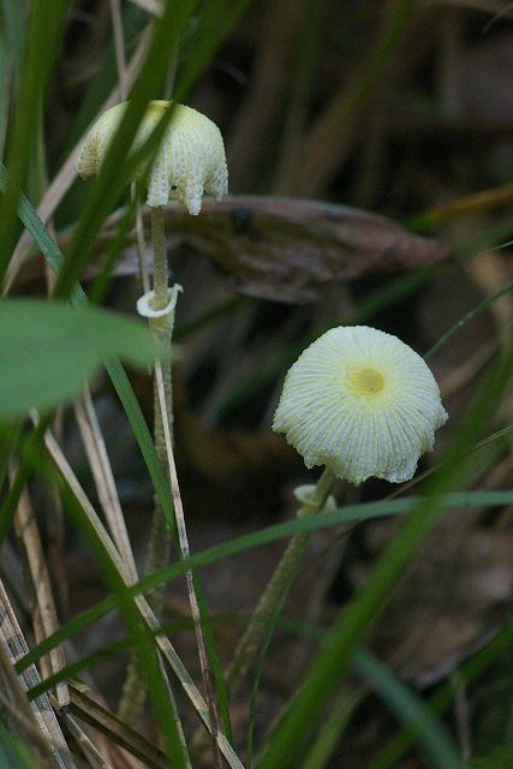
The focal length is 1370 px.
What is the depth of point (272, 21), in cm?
40.0
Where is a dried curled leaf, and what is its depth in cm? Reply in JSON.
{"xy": [285, 243], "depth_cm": 30.8}
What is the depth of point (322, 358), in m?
0.234
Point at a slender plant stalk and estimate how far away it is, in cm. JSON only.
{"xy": [157, 520], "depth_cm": 26.0}
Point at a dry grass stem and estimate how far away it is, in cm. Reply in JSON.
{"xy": [41, 590], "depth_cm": 25.6}
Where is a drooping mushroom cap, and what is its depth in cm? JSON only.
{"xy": [361, 405], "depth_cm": 22.8}
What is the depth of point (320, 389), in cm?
23.1
